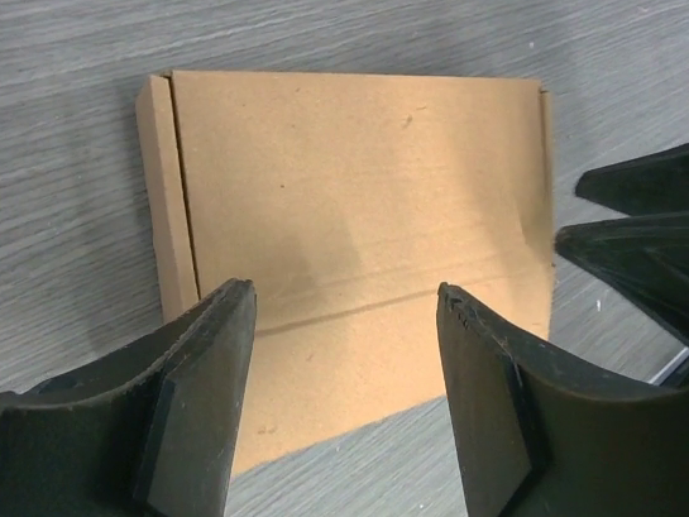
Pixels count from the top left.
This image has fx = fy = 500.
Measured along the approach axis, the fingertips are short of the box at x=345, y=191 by 4.9 cm.
